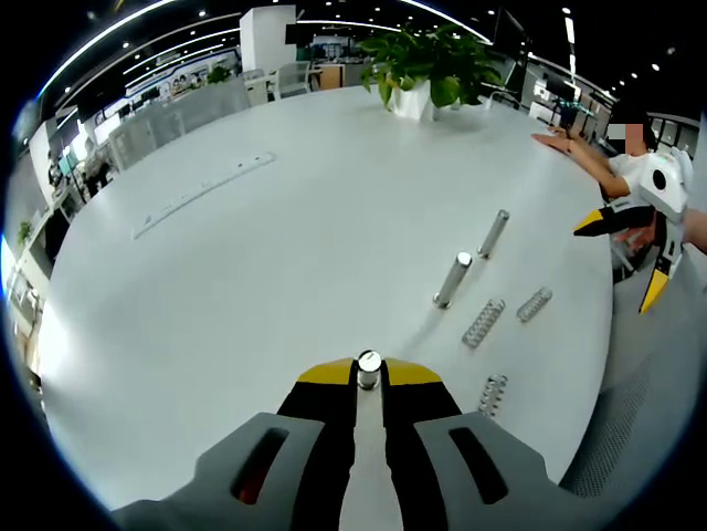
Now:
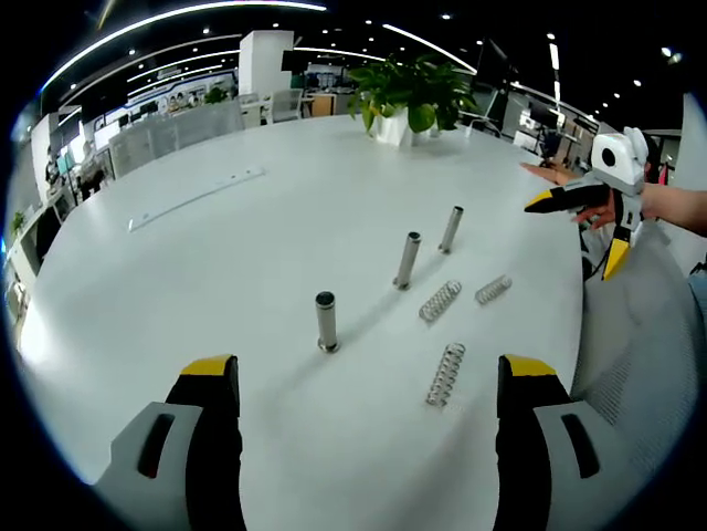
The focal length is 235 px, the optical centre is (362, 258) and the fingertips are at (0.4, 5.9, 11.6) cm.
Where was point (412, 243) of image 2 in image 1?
[460, 267]
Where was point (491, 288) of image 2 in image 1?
[532, 303]
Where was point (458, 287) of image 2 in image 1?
[502, 305]
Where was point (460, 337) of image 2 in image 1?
[502, 367]
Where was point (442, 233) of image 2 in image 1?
[482, 239]
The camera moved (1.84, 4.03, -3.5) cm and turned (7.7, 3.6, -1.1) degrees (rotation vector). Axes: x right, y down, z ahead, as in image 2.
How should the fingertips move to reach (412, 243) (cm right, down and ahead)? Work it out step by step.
Same point in image 1: (460, 267)
Lens distortion: small
Corrected for the turn = (460, 267) rotated by (-7.7, -3.6, 1.1) degrees = (444, 300)
Disparity in y = 300 − 243 = 57 px
Pixels from centre = 300 − 258 = 42 px
Depth = (focal length × move down − pixels from centre × move ahead) / disparity = (235 × 4.03 − 42 × (-3.5)) / 57 = (947.05 − (-147)) / 57 = 1094.05 / 57 = 19.2 cm
Right of the camera = (x − centre x) × depth / focal length = (412 − 362) × 19.2 / 235 = 4.1 cm
Down from the camera = (y − centre y) × depth / focal length = (243 − 258) × 19.2 / 235 = -1.2 cm
Offset = (right, down, depth) − fingertips = (4.1, -1.2, 19.2) − (0.4, 5.9, 11.6) = (3.7, -7.1, 7.6) cm
Is that point where the fingertips would close? no
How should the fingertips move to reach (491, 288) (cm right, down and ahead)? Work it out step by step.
Same point in image 1: (532, 303)
Lens distortion: too large to triangulate
Depth by eye ≈ 21.6 cm
Right of the camera ≈ 13.4 cm
Down from the camera ≈ 3.1 cm
Offset = (right, down, depth) − fingertips = (13.4, 3.1, 21.6) − (0.4, 5.9, 11.6) = (13.0, -2.8, 10.0) cm
Is that point where the fingertips would close? no
